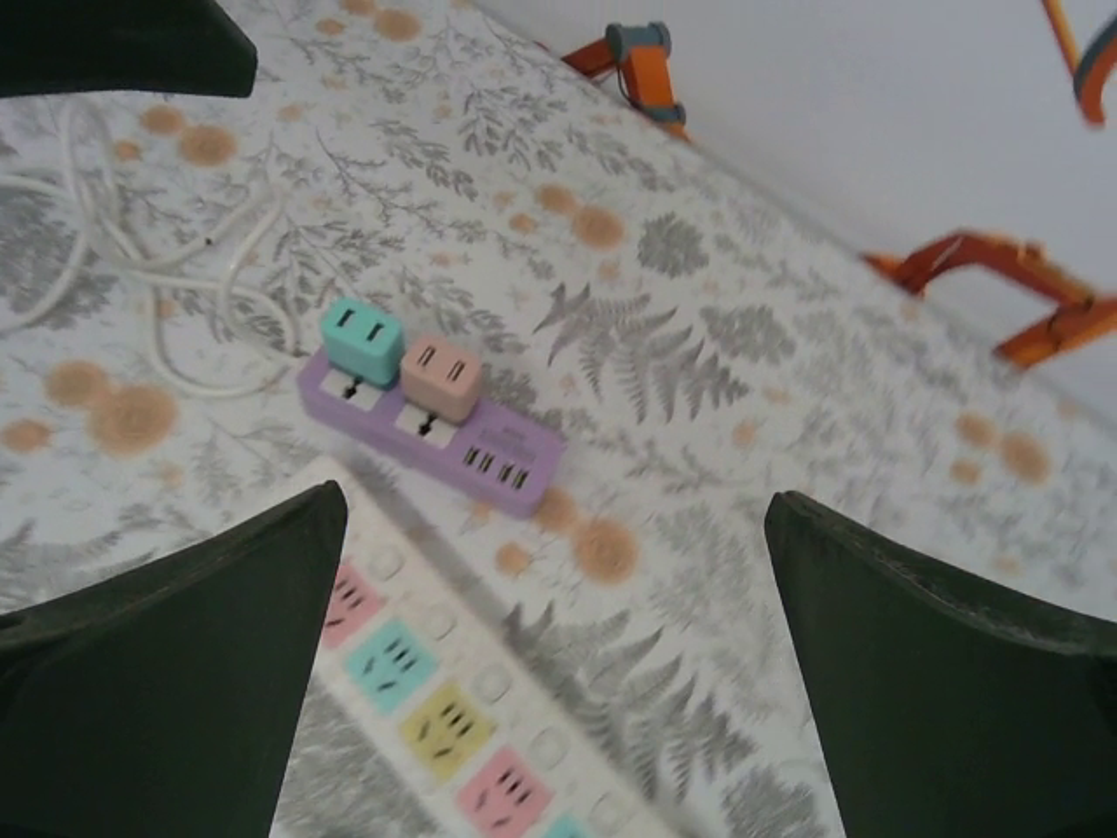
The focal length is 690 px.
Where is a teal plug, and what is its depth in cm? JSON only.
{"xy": [362, 339], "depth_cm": 36.8}
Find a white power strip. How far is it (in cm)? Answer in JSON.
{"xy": [486, 749], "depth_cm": 33.3}
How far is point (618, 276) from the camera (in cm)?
51.2
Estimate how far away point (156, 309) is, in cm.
43.7
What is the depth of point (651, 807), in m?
0.362
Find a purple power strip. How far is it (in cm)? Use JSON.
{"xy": [498, 458], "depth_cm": 40.2}
